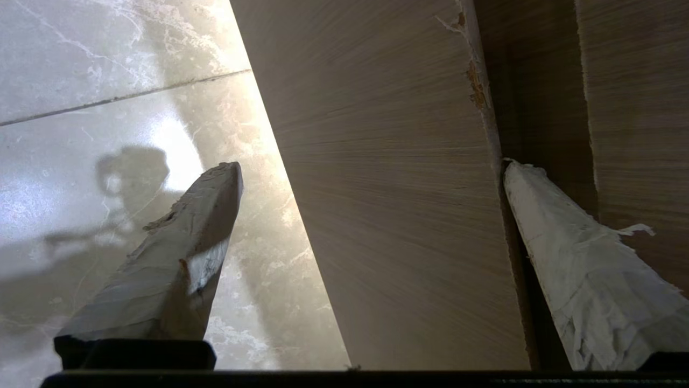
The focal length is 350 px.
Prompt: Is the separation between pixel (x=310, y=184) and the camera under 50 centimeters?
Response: Yes.

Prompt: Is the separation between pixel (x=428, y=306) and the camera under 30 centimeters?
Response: Yes.

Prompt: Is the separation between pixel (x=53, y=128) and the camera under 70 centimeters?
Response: Yes.

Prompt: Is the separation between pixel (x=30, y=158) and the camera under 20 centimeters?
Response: No.

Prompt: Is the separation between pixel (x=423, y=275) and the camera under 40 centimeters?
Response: Yes.

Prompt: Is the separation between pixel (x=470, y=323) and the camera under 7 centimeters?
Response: No.

